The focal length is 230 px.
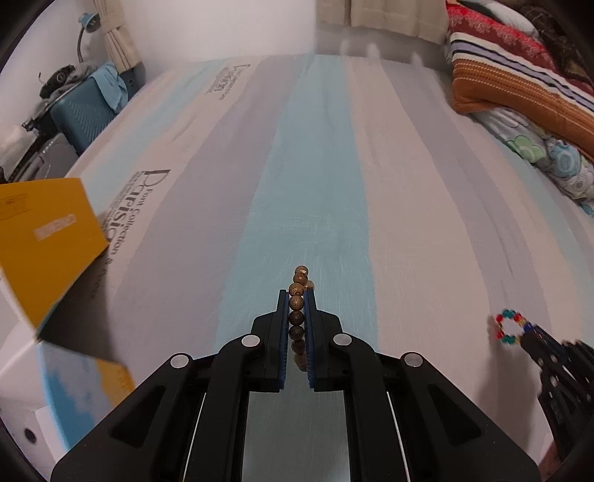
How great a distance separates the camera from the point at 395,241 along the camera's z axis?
9.70 inches

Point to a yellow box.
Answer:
[44, 237]

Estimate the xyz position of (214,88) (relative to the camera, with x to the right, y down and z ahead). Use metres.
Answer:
(-0.251, -0.483, 0.559)

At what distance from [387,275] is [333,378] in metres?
0.182

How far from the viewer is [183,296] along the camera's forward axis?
0.715 feet

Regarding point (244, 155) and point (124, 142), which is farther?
point (124, 142)

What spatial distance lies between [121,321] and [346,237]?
0.930ft

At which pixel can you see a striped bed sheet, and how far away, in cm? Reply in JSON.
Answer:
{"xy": [319, 177], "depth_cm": 31.2}

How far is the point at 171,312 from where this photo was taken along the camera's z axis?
0.679ft

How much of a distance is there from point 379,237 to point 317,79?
558 millimetres

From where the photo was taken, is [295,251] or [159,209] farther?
[159,209]

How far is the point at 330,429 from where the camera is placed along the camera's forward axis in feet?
0.469

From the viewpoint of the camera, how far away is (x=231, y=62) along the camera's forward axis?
2.153 feet

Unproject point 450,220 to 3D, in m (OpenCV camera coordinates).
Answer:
(0.215, -0.032, 0.262)

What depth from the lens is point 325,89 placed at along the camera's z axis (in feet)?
1.650

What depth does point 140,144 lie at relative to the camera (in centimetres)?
42.8

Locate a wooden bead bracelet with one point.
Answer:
[297,297]

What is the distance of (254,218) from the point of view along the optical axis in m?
0.275

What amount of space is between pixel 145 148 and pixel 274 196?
38.1 cm

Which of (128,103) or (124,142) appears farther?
(128,103)
